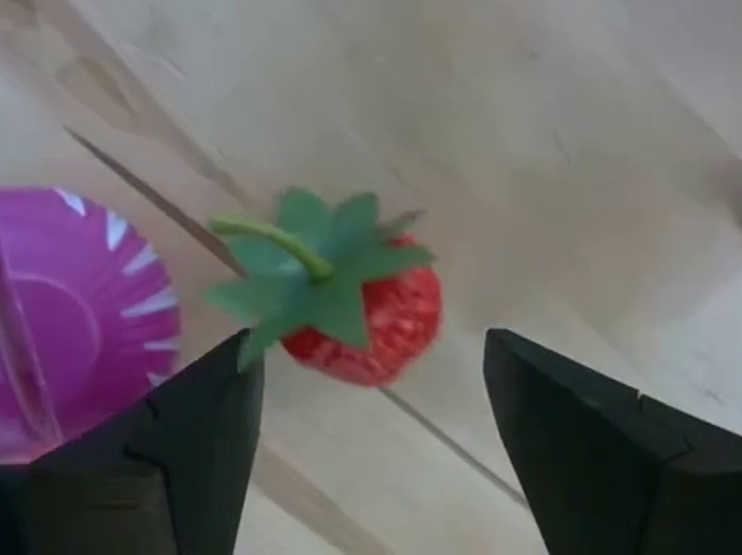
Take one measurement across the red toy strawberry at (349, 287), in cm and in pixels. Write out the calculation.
Real size ≈ 4.4 cm
Opposite edges: (238, 280), (439, 294)
Apparent size = √((439 - 238)² + (294 - 280)²) = 201 px
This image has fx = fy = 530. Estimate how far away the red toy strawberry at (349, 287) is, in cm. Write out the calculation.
Depth = focal length × real size / apparent size = 530 × 4.4 / 201 = 11.6 cm
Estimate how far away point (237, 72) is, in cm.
10.8
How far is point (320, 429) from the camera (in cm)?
13.2
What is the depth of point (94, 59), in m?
0.109
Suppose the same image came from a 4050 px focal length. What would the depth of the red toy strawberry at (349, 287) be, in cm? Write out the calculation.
Depth = focal length × real size / apparent size = 4050 × 4.4 / 201 = 88.7 cm
